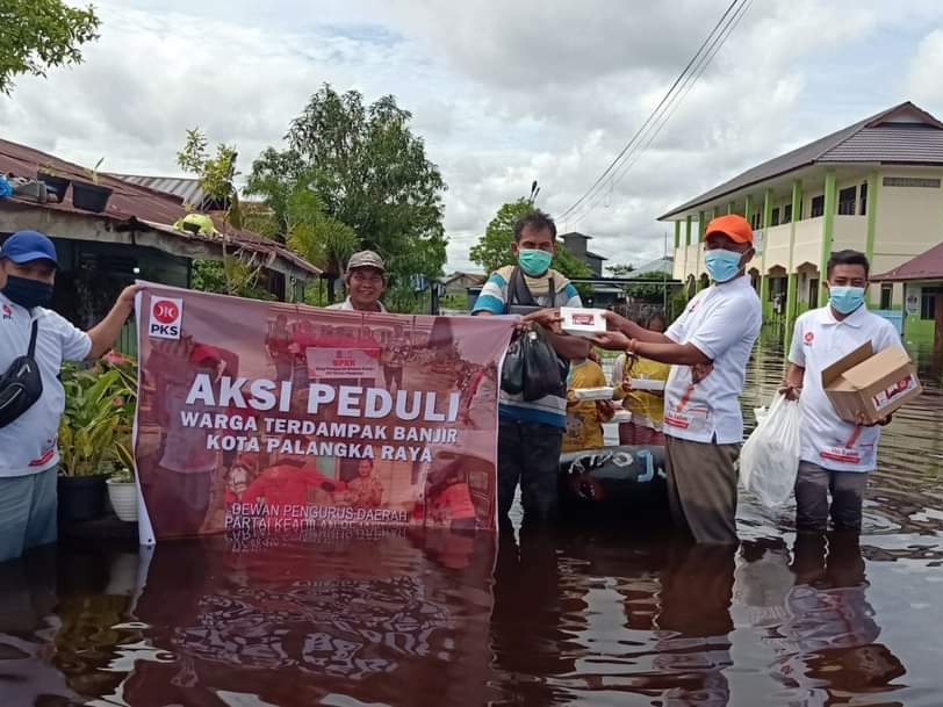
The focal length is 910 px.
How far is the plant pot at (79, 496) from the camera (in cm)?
484.4
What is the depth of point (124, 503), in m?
4.867
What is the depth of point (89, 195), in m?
6.016
